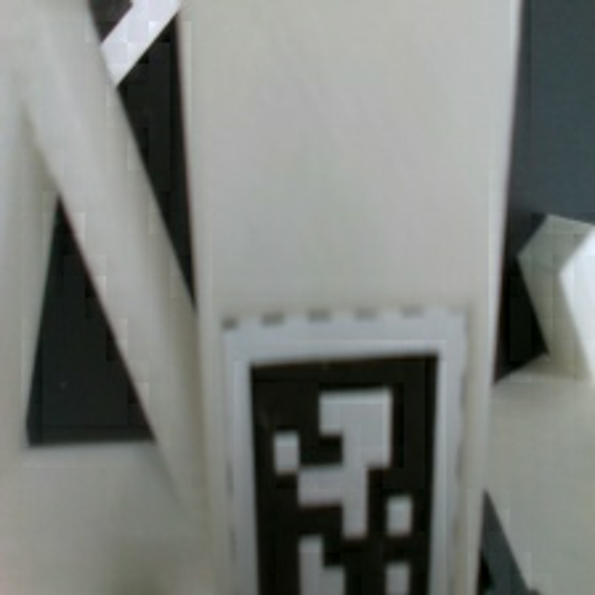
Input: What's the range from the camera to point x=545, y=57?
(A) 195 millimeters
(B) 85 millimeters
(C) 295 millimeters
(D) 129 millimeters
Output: (A)
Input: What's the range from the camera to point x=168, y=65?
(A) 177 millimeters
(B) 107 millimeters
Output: (A)
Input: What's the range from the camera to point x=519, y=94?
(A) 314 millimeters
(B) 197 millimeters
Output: (B)
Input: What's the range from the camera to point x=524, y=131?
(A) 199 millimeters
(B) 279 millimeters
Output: (A)
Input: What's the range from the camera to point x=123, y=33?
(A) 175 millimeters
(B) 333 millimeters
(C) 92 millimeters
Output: (A)
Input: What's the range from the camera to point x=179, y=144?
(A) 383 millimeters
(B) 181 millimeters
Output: (B)
